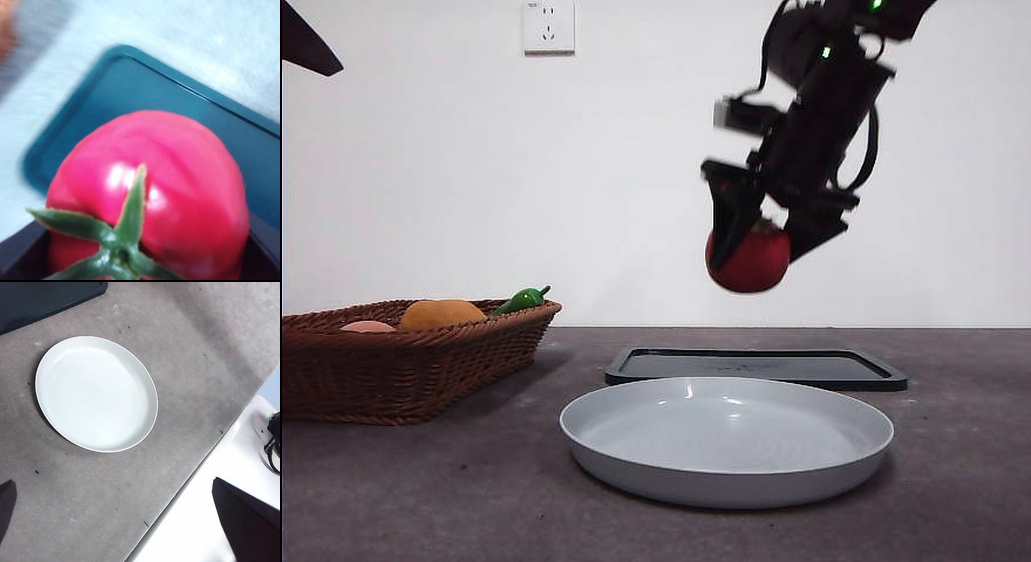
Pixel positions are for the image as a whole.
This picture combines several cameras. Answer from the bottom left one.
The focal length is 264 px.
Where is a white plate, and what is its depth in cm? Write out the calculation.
Pixel: (96, 393)
Opposite edges: (44, 355), (148, 433)
Apparent size = √((148 - 44)² + (433 - 355)²) = 130 px
Real size ≈ 18.8 cm
Distance from the camera = focal length × real size / apparent size = 264 × 18.8 / 130 = 38.2 cm
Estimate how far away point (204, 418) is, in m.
0.47
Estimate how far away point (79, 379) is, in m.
0.40
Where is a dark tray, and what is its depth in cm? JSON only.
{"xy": [12, 306], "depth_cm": 39.6}
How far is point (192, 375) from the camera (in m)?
0.50
